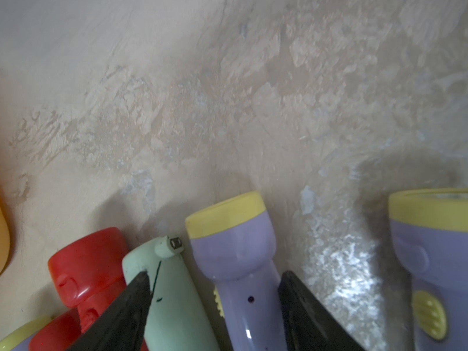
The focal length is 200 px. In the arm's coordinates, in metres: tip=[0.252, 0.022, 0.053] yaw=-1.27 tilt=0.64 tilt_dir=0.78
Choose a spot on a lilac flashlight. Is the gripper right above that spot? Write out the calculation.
Lilac flashlight: at (237, 249)
Spot straight below the gripper: (218, 284)
Gap right in the image ~ 0.010 m
Gap up in the image ~ 0.017 m
Image right, in the arm's axes = (cos(yaw), sin(yaw)) = (cos(-1.27), sin(-1.27)) = (0.296, -0.955)
Image up, in the arm's axes = (-sin(yaw), cos(yaw)) = (0.955, 0.296)
Move = gap right * image right + gap up * image up = 0.010 * (0.296, -0.955) + 0.017 * (0.955, 0.296) = (0.019, -0.005) m
Target = tip + move = (0.252, 0.022) + (0.019, -0.005) = (0.271, 0.017) m
Distance to move = sqrt(0.019**2 + (-0.005)**2) = 0.01965 m
Lined up (within 0.02 m)? 0.01965 < 0.02, so yes
